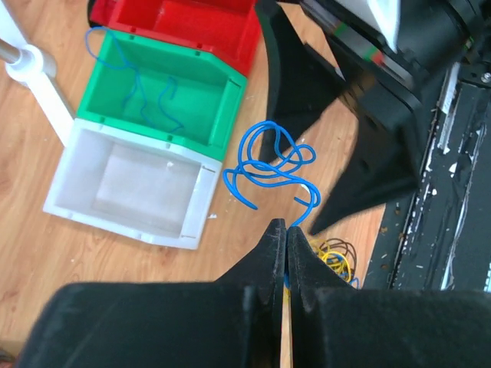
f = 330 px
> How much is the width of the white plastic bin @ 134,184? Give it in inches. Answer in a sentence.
To fit around the white plastic bin @ 134,184, the fingers should spread 4.7 in.
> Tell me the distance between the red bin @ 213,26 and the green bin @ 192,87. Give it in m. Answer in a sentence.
The estimated distance from the green bin @ 192,87 to the red bin @ 213,26 is 0.101 m.
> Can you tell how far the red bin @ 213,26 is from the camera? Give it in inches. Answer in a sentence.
In camera coordinates, the red bin @ 213,26 has a depth of 19.5 in.
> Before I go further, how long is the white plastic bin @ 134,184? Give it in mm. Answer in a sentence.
The estimate for the length of the white plastic bin @ 134,184 is 186 mm.
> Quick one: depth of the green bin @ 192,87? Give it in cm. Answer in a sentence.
Seen from the camera, the green bin @ 192,87 lies at a depth of 48.6 cm.
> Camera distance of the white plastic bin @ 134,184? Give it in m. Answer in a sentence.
The white plastic bin @ 134,184 sits 0.472 m from the camera.
